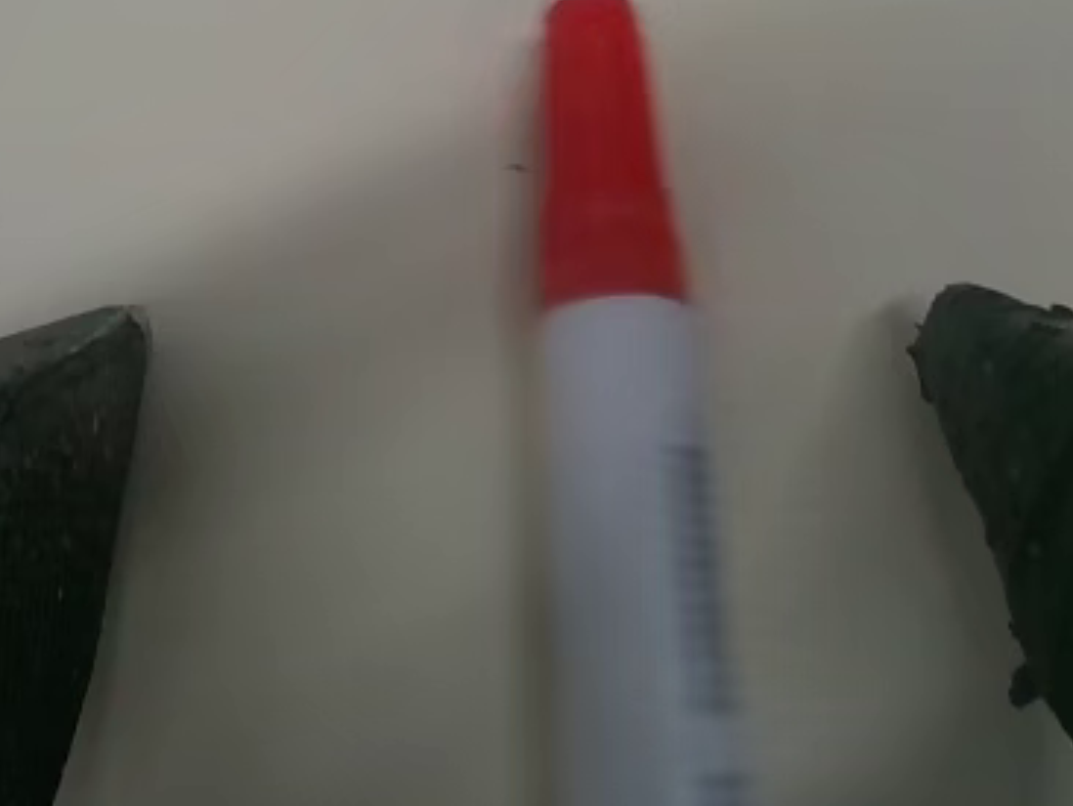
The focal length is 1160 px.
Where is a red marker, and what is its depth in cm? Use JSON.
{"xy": [652, 763], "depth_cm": 8.7}
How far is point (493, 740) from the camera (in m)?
0.102
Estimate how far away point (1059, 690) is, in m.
0.079
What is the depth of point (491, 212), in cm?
12.4
